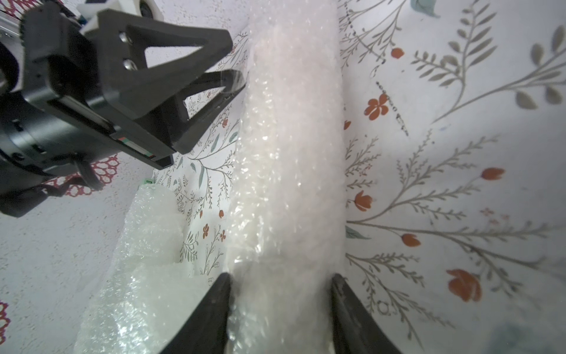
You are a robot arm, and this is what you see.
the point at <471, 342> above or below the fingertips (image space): below
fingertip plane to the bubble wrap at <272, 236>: 8 millimeters
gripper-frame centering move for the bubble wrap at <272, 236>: left 5 millimeters, up 22 millimeters
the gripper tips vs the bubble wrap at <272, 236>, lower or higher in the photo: lower
